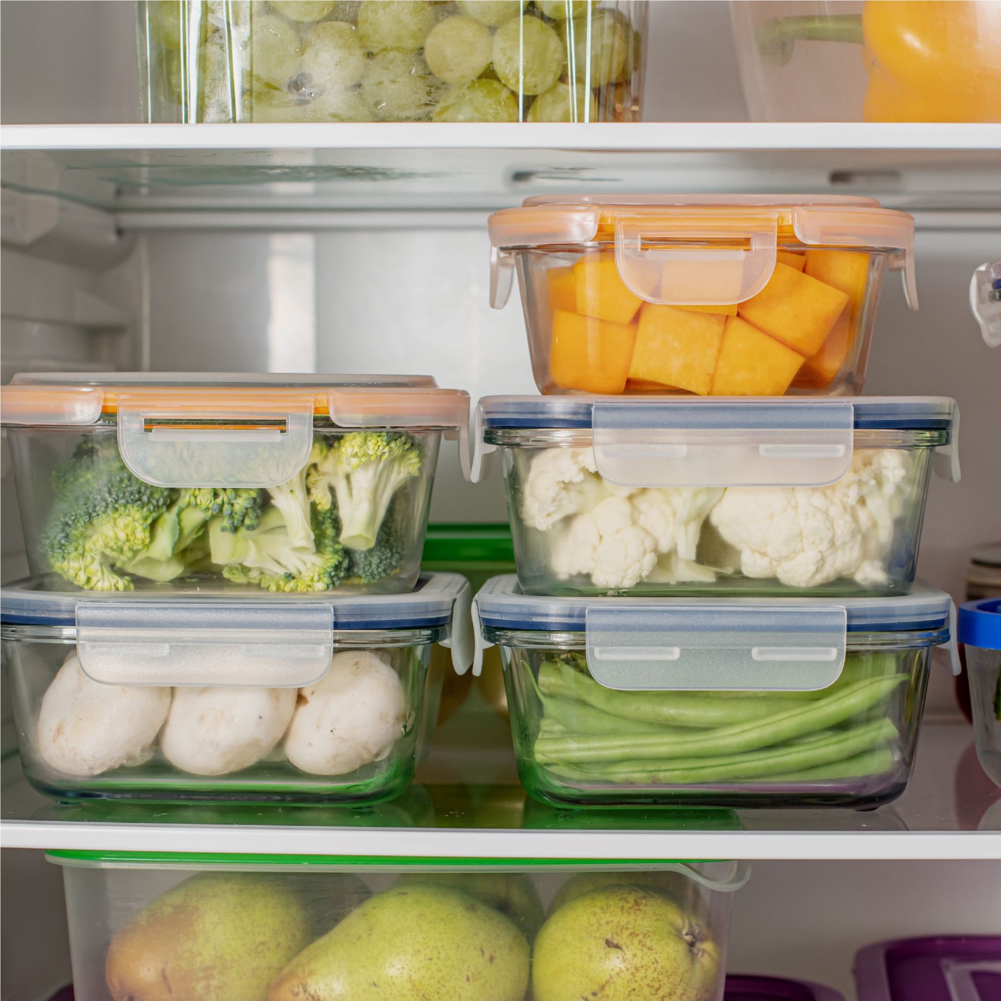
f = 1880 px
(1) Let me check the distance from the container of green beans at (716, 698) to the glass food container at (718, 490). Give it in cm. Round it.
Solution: 7cm
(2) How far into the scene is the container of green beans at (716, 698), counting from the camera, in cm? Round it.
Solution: 66cm
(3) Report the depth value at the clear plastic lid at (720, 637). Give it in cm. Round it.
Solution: 65cm
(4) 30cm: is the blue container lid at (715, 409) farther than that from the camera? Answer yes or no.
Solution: yes
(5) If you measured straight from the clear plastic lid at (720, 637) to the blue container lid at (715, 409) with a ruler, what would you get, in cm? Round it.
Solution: 8cm
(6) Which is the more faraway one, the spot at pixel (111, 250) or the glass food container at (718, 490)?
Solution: the spot at pixel (111, 250)
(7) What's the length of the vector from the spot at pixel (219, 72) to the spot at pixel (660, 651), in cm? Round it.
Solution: 26cm
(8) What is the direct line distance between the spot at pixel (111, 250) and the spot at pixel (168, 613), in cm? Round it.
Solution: 25cm
